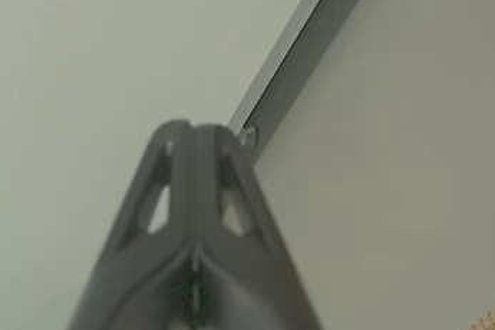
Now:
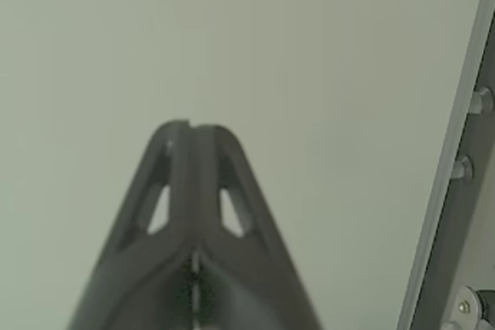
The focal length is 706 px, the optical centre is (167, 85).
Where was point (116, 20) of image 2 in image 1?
out of view
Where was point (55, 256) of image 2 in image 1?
out of view
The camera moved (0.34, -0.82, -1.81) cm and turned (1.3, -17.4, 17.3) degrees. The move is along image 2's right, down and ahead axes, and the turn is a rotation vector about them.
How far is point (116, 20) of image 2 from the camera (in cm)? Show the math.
In image 1: out of view, so can't triangulate
Depth by eye ≈ 69.4 cm
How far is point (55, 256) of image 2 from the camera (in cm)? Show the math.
In image 1: out of view, so can't triangulate
Depth by eye ≈ 81.1 cm
